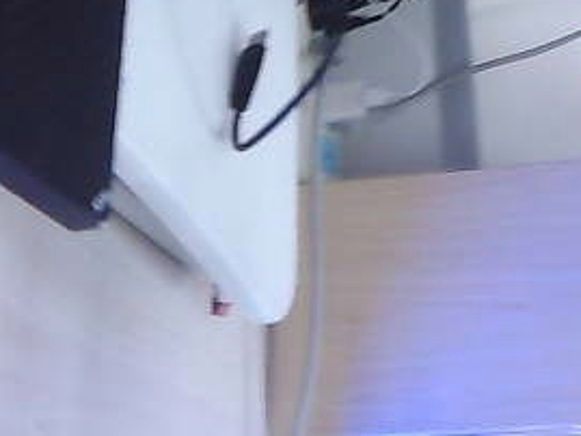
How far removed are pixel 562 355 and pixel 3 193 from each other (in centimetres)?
43.7

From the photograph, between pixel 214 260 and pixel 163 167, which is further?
pixel 214 260

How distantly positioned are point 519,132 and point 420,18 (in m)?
0.16

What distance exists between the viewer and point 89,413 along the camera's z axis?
467 mm

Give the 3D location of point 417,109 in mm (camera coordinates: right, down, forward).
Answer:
(120, -103, 914)

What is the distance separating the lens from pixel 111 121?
343 millimetres

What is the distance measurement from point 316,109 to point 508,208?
182mm

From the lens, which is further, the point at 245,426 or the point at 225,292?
the point at 245,426

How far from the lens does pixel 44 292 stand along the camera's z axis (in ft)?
1.43

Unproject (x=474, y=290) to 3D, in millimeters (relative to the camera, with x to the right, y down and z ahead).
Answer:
(137, 54, 730)

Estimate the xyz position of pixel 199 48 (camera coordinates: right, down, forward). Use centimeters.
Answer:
(-4.4, -8.3, 47.8)

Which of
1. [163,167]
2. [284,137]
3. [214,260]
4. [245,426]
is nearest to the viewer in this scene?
[163,167]

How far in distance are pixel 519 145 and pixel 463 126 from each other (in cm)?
5.5

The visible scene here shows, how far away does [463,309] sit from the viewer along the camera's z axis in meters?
0.73

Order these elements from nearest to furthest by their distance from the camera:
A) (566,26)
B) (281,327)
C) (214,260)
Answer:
(214,260)
(281,327)
(566,26)

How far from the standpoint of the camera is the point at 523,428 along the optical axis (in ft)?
2.27

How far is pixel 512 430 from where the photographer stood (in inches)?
27.35

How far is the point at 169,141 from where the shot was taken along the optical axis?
0.43m

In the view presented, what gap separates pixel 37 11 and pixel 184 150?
15.1 centimetres

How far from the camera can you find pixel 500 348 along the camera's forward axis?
2.333ft

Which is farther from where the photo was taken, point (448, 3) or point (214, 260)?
point (448, 3)

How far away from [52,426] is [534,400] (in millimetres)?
377

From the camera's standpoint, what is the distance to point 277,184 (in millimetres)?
592
